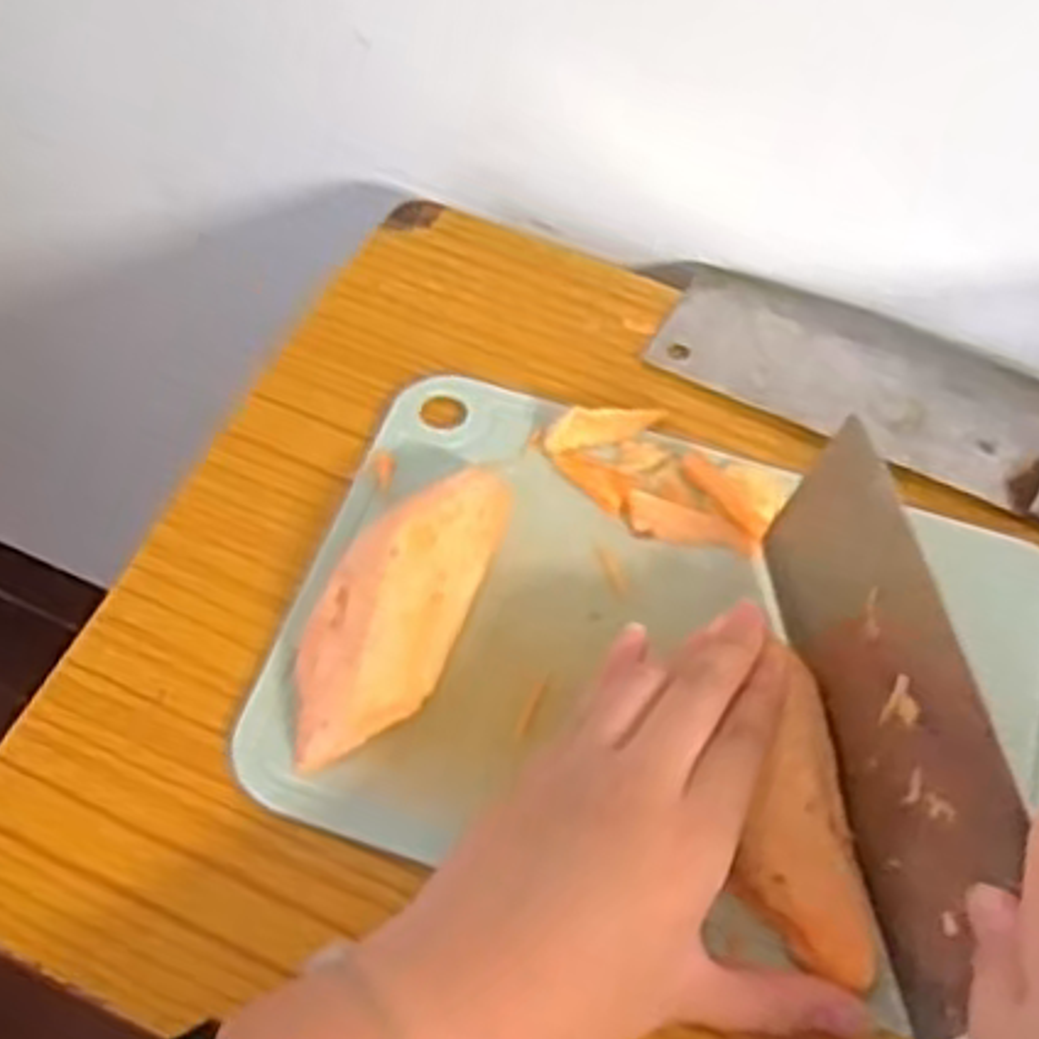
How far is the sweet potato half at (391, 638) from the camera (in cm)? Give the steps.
Edge pixels: (454, 473), (318, 770)
True size ≈ 12.5 cm
Apparent size = √((454 - 318)² + (770 - 473)²) = 327 px
Focal length ≈ 1380 px
Distance = focal length · true size / apparent size = 1380 · 12.5 / 327 = 52.8 cm
